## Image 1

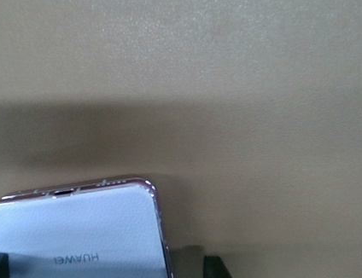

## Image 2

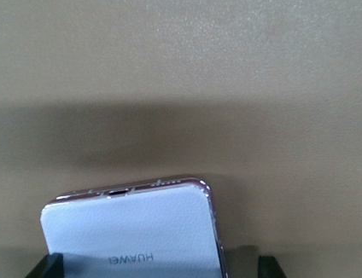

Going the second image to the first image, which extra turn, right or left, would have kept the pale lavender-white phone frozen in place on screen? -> Left
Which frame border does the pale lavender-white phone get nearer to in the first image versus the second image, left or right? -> Left
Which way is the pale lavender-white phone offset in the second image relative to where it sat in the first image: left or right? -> Right
